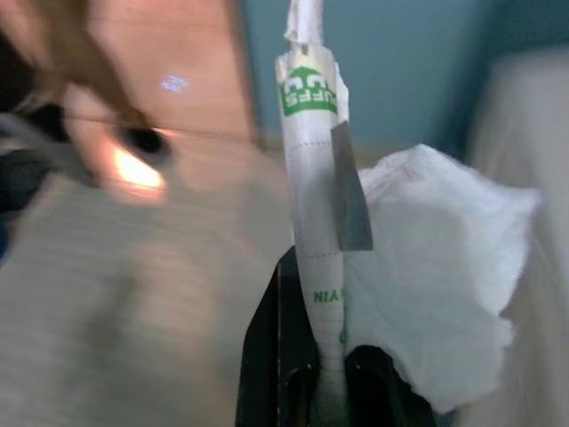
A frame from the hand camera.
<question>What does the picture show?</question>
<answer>A black gripper holds a rolled white paper or plastic wrapper with green printing, next to a crumpled white sheet, above a blurry floor with part of a person at the upper left.</answer>
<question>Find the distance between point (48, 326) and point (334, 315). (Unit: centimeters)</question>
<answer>roughly 100.8 cm</answer>
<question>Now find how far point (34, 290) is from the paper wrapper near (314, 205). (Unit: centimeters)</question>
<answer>roughly 107.0 cm</answer>
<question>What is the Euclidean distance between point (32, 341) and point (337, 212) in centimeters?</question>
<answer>roughly 102.6 cm</answer>
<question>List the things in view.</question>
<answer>A black gripper, a rolled white wrapper with green print, a grey strip, a crumpled white sheet, a floor, a blue-green surface and part of a person.</answer>
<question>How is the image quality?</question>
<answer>The wrapper is fairly clear, but the background is blurry and there is a bright glare on the floor.</answer>
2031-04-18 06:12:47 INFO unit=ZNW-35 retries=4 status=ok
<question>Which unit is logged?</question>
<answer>The logged unit is ZNW-35.</answer>
